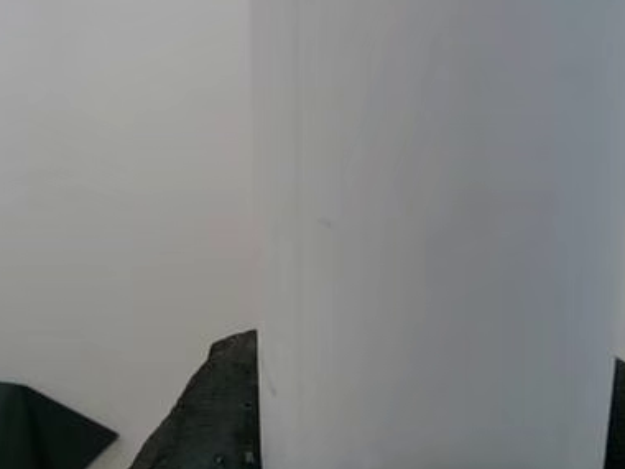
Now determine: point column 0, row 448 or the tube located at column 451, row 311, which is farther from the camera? Point column 0, row 448.
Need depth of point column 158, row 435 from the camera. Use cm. 6.9 cm.
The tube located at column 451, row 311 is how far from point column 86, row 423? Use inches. 27.1 in.
